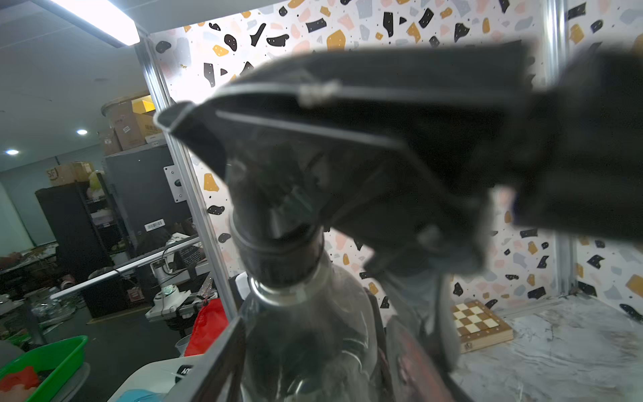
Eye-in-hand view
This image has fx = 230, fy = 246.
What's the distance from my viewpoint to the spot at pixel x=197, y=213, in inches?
24.9
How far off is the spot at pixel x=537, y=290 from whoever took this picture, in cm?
71.3
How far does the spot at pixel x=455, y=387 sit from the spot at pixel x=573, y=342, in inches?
31.1
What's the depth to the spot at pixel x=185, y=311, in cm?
112.0
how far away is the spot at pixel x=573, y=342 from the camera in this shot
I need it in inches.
21.0
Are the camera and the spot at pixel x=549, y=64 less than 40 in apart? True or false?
True
